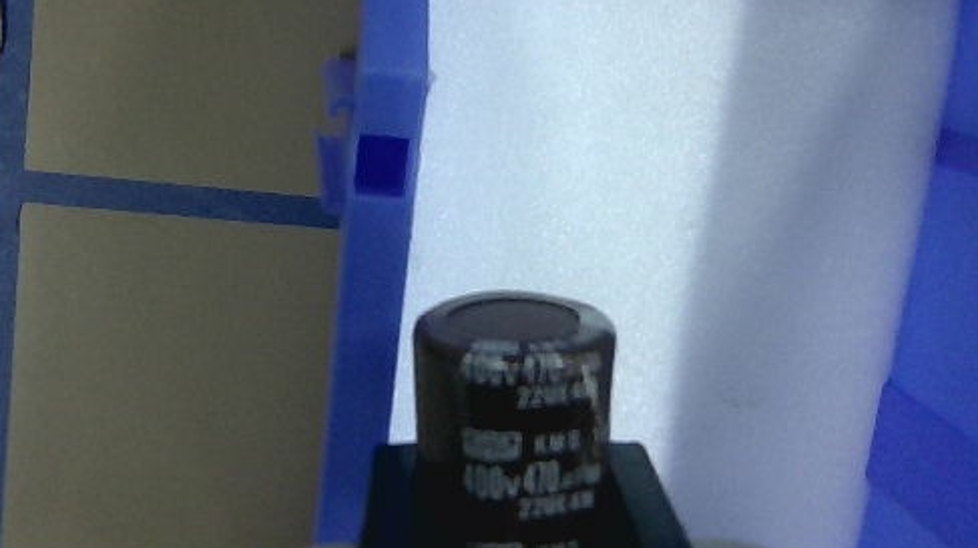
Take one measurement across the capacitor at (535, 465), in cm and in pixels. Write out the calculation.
Real size ≈ 2.7 cm
Opposite edges: (420, 465), (605, 465)
Apparent size = 605 - 420 = 185 px
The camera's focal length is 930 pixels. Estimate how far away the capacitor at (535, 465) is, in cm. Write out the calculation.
Depth = focal length * real size / apparent size = 930 * 2.7 / 185 = 13.6 cm
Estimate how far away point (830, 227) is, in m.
0.305
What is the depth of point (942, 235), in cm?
29.0
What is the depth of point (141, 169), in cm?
28.1
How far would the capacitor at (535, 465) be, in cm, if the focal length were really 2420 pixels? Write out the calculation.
Depth = focal length * real size / apparent size = 2420 * 2.7 / 185 = 35.3 cm
